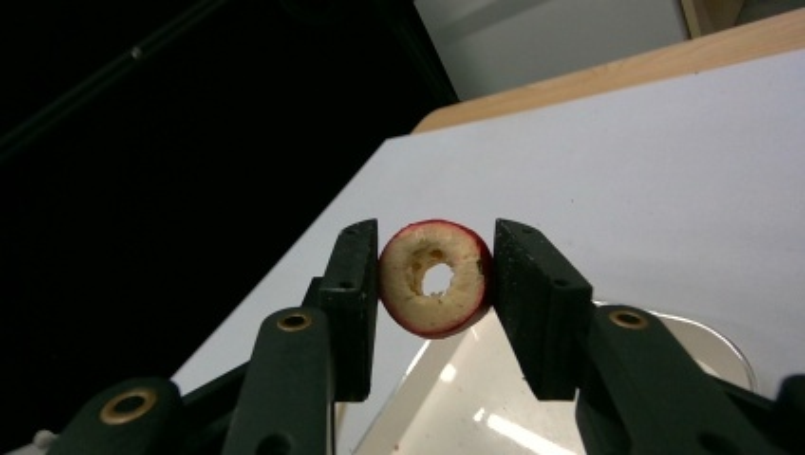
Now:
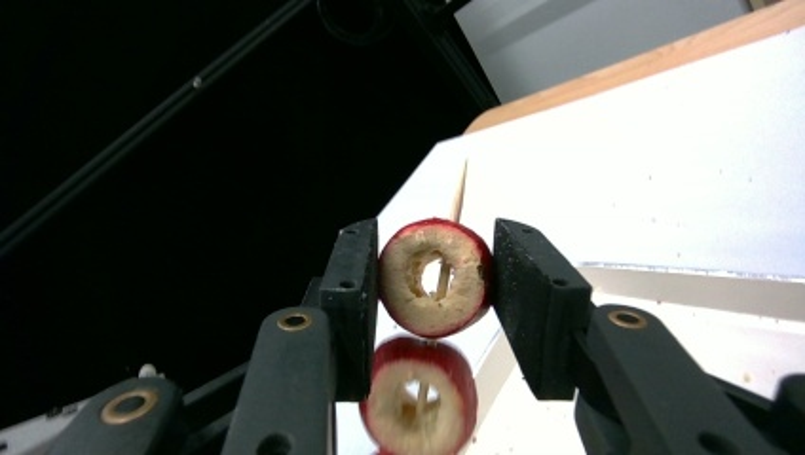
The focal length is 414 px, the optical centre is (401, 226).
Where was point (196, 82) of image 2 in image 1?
[135, 53]
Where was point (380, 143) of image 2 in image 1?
[334, 128]
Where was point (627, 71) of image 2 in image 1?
[566, 87]
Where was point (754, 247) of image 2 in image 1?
[647, 277]
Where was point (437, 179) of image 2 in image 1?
[384, 178]
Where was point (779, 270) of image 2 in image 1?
[663, 300]
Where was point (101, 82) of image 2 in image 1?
[21, 44]
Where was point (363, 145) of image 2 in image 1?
[316, 129]
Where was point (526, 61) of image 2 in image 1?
[482, 55]
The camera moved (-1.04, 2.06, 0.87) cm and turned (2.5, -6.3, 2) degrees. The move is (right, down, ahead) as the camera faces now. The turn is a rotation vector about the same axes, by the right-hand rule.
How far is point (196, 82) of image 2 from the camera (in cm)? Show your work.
Match in image 1: (135, 53)
Lens distortion: small
Corrected for the turn = (135, 53) rotated by (-2.5, 6.3, -2) degrees = (194, 91)
Parallax in y = 91 − 82 = 9 px, too small to triangulate
Depth ≈ 112.9 cm
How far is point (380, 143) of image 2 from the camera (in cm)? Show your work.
Match in image 1: (334, 128)
Lens distortion: small
Corrected for the turn = (334, 128) rotated by (-2.5, 6.3, -2) degrees = (377, 150)
Parallax in y = 150 − 143 = 7 px, too small to triangulate
Depth ≈ 140.2 cm
